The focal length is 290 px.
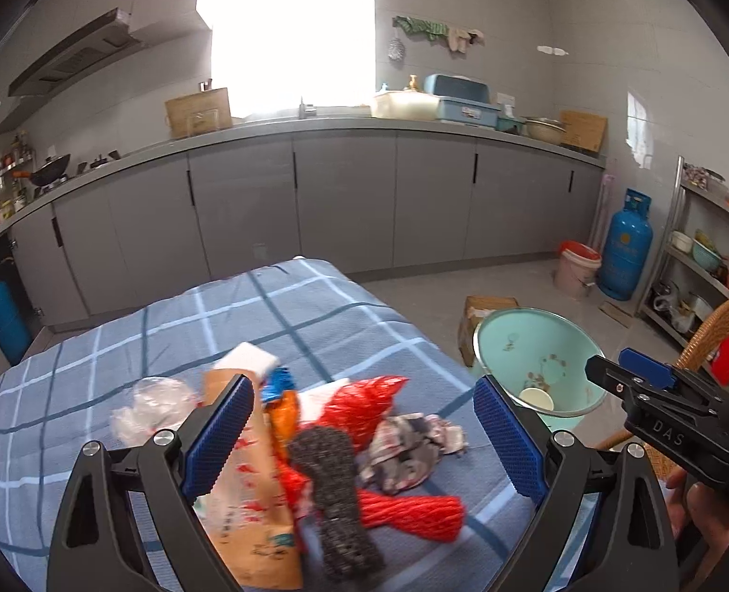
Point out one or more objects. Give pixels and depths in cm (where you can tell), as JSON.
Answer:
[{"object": "dark grey mesh scourer", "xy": [335, 500]}, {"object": "red netted foam sleeve", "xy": [409, 509], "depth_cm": 16.6}, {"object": "crumpled patterned rag", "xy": [412, 444], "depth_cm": 20.8}, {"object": "orange-brown paper wrapper", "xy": [248, 509], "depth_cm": 13.9}, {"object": "desk", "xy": [314, 313], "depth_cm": 41.6}]

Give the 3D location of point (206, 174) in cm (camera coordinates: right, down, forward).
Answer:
(-61.6, -47.7, 95.9)

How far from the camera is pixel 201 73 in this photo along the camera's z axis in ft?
3.517

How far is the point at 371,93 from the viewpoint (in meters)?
1.417

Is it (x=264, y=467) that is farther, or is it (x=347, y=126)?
(x=347, y=126)

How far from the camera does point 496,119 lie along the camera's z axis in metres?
1.331

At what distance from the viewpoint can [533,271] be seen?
5.195 feet

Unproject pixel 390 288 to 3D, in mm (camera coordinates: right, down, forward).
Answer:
(124, -38, 1416)

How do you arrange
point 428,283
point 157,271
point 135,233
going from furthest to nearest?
point 428,283 → point 157,271 → point 135,233

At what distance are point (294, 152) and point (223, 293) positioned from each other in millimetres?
792

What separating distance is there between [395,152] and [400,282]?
629mm

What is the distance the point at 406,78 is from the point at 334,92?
449 mm

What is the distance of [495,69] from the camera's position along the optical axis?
1.443 meters

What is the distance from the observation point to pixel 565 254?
4.192 ft

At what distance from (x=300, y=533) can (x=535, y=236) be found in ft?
6.130

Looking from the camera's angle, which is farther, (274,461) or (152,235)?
(152,235)

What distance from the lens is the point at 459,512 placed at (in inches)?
6.29

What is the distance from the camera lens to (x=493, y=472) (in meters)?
0.207
